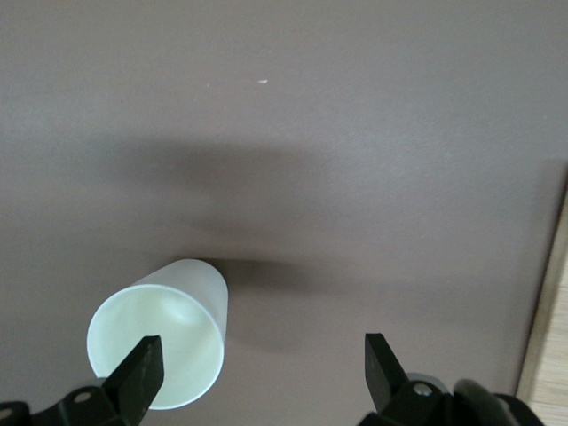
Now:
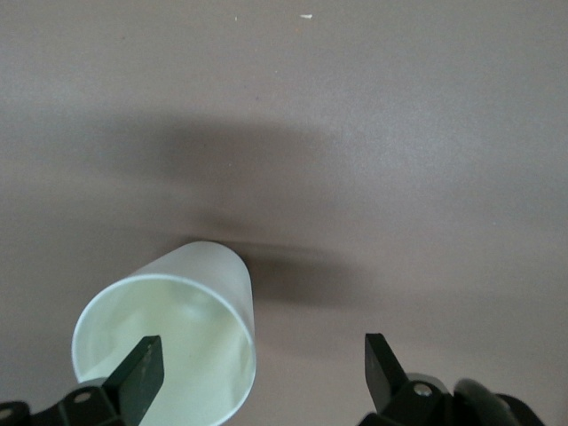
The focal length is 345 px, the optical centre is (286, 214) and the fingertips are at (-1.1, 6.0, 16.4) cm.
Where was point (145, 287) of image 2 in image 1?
[144, 295]
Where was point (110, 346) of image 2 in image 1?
[114, 346]
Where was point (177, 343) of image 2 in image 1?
[168, 342]
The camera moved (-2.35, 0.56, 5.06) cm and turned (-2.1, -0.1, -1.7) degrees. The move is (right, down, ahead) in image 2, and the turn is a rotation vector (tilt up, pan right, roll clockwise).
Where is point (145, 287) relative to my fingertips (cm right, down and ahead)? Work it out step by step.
Same point in image 1: (144, 295)
Lens distortion: small
Corrected for the turn = (144, 295) rotated by (2.1, 0.1, 1.7) degrees = (144, 278)
Parallax in y = 278 - 287 = -9 px, too small to triangulate
Estimated depth ≈ 19.7 cm
Right of the camera = (x - centre x) * depth / focal length = (145 - 286) * 19.7 / 345 = -8.1 cm
Down from the camera = (y - centre y) * depth / focal length = (287 - 214) * 19.7 / 345 = 4.2 cm
From the fingertips = (right, down, depth) - fingertips = (-8.1, 4.2, 19.7) - (-1.1, 6.0, 16.4) = (-7.0, -1.8, 3.3) cm
Between the fingers? no
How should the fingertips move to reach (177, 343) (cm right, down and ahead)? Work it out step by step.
Same point in image 1: (168, 342)
Lens distortion: small
Corrected for the turn = (168, 342) rotated by (2.1, 0.1, 1.7) degrees = (167, 324)
Parallax in y = 324 - 343 = -19 px
Pixels from centre = 324 - 214 = 110 px
Depth = (focal length * move down - pixels from centre * move ahead) / parallax = (345 * 0.56 - 110 * 5.06) / (-19) = (193.2 - 556.6) / (-19) = -363.4 / (-19) = 19.1 cm
Right of the camera = (x - centre x) * depth / focal length = (177 - 286) * 19.1 / 345 = -6.0 cm
Down from the camera = (y - centre y) * depth / focal length = (343 - 214) * 19.1 / 345 = 7.1 cm
From the fingertips = (right, down, depth) - fingertips = (-6.0, 7.1, 19.1) - (-1.1, 6.0, 16.4) = (-4.9, 1.1, 2.7) cm
Between the fingers? no
